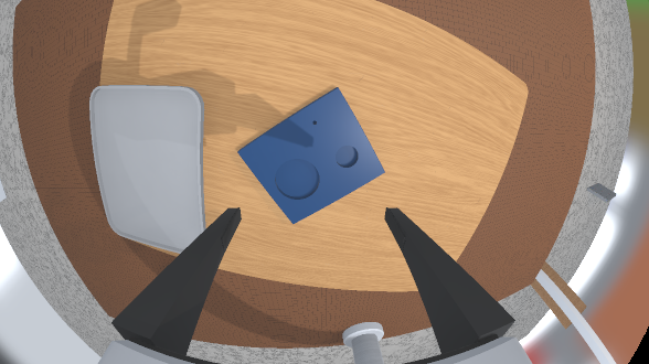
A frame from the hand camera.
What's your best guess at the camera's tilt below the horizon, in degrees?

65

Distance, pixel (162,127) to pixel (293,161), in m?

0.169

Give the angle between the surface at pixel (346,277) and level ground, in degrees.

0

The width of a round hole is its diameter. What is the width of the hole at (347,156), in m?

0.027

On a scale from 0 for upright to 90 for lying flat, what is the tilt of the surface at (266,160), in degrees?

90

